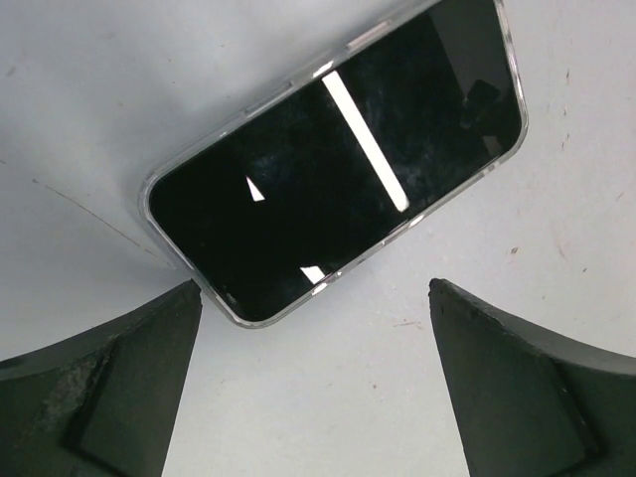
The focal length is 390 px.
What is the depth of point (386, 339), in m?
0.197
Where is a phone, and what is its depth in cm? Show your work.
Location: (330, 168)
Edges: (187, 266), (510, 44)
Size in pixels = sqrt((510 - 187)^2 + (266 - 44)^2) = 392 px
Actual size: about 15.3 cm
Distance from the camera = focal length * actual size / size in pixels = 390 * 15.3 / 392 = 15.2 cm
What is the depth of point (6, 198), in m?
0.120
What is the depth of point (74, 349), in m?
0.085
